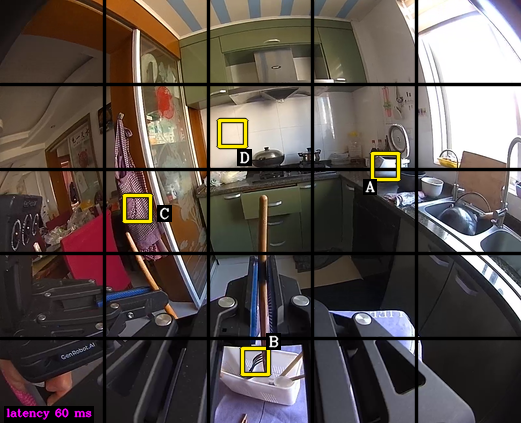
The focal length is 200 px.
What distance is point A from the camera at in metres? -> 1.12
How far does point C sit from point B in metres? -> 1.17
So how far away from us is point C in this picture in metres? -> 1.10
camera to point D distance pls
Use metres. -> 2.02
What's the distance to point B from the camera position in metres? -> 0.25
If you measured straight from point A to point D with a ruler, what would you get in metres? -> 1.56
